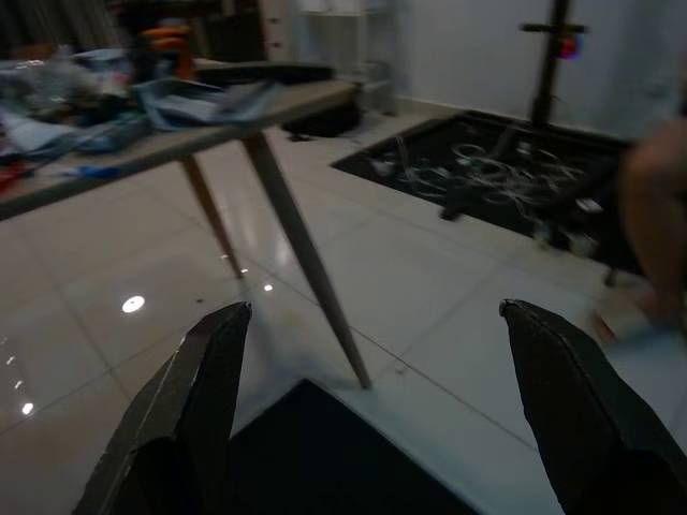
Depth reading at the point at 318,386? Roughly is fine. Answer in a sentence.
It's roughly 108cm from the lens.
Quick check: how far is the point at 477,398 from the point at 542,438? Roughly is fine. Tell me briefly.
Best guess: 102cm.
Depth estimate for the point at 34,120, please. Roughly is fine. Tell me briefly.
Close to 64cm.
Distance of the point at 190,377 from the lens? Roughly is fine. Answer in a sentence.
I'd estimate 8cm.
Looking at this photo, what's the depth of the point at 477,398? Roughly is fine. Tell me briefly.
About 102cm from the camera.
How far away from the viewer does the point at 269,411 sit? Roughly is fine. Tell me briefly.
Depth: 103cm.
